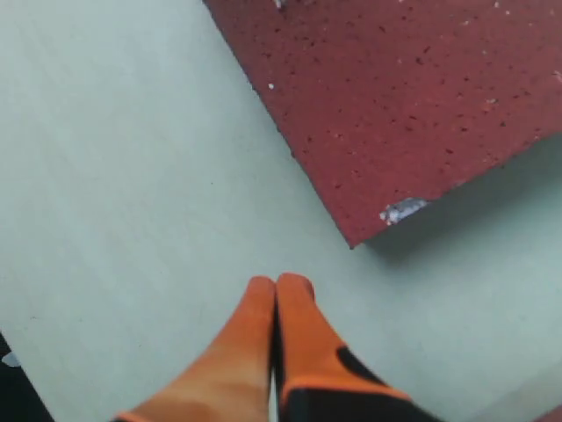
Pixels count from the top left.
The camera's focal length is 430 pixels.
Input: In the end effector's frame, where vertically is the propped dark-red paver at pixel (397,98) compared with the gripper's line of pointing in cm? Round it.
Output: The vertical component of the propped dark-red paver at pixel (397,98)'s offset from the gripper axis, in the wrist image, is 5 cm up.
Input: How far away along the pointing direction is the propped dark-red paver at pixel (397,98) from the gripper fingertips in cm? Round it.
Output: For the fingertips to be even with the propped dark-red paver at pixel (397,98), the arm must advance 6 cm.
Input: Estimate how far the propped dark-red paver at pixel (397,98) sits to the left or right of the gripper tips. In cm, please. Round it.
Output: With respect to the gripper tips, the lateral displacement of the propped dark-red paver at pixel (397,98) is 4 cm right.
